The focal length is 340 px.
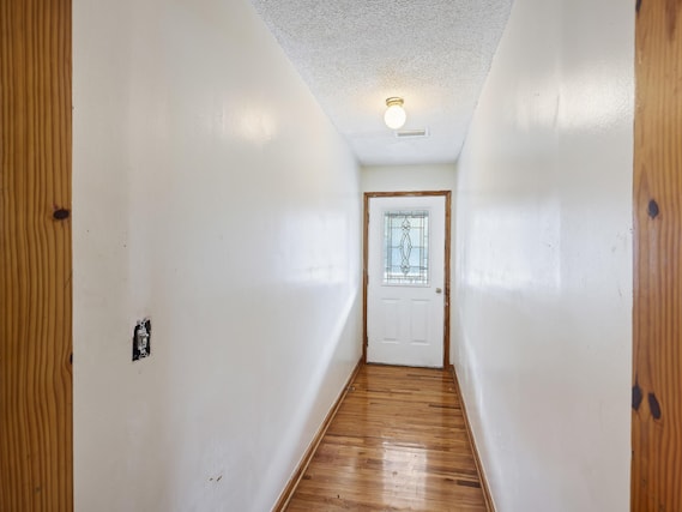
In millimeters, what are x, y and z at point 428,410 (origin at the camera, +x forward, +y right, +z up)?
(2887, 752, -1318)

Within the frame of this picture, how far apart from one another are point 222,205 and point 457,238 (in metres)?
2.99

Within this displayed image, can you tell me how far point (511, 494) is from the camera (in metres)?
1.35

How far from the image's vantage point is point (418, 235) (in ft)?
13.1

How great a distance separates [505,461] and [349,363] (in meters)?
2.15

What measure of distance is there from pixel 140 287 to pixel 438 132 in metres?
2.68

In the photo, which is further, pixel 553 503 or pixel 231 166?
pixel 231 166

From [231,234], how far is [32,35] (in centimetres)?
86

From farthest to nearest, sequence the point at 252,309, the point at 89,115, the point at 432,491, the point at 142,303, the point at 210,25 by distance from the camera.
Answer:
the point at 432,491 > the point at 252,309 > the point at 210,25 > the point at 142,303 > the point at 89,115

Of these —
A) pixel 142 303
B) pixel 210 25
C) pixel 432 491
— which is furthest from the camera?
pixel 432 491

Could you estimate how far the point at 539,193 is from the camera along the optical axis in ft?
3.43

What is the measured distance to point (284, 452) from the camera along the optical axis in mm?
1851

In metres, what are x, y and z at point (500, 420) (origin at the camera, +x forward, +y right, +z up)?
(1.54, 0.73, -0.75)

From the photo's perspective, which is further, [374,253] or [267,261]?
[374,253]

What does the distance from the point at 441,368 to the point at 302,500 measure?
2.44 m

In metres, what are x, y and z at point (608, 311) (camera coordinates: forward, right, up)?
(0.64, 0.52, -0.11)

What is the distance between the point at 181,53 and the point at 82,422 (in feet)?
3.30

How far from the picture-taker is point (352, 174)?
3663 millimetres

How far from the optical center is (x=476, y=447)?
7.20ft

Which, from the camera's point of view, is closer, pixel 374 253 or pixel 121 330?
pixel 121 330

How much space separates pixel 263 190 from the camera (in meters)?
1.58

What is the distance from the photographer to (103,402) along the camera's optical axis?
0.81 metres

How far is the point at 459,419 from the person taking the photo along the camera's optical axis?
8.97 ft
